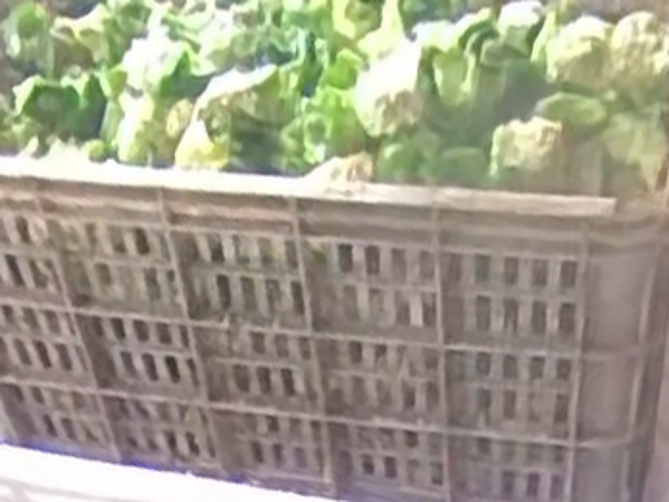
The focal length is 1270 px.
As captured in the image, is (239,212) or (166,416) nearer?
(239,212)

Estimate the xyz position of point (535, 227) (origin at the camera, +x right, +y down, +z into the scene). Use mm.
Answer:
(106, -12, 679)

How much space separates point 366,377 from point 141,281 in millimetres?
151

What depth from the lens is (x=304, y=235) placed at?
0.717m

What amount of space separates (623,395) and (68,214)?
0.346 meters

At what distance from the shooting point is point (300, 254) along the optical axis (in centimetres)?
72.7

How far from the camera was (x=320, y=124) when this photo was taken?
2.412 ft

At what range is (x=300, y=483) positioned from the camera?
852 mm

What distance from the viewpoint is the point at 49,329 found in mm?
828

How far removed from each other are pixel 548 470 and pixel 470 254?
0.173 m

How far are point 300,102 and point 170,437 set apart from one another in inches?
9.96

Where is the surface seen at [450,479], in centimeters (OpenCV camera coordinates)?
(7.5, 14.8, 81.4)

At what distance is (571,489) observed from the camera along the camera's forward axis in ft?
2.613

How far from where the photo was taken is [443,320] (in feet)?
2.405

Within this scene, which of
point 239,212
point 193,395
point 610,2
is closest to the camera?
point 239,212

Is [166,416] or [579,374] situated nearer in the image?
[579,374]

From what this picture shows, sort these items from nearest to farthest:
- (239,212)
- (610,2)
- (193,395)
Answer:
(239,212) < (193,395) < (610,2)

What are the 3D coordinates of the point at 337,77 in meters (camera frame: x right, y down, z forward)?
(0.001, -0.100, 0.752)

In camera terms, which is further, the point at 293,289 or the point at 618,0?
the point at 618,0

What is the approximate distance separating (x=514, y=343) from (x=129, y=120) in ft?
0.943

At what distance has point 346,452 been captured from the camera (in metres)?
0.818

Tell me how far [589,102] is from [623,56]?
3.6 cm

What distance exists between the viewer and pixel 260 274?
0.745 metres
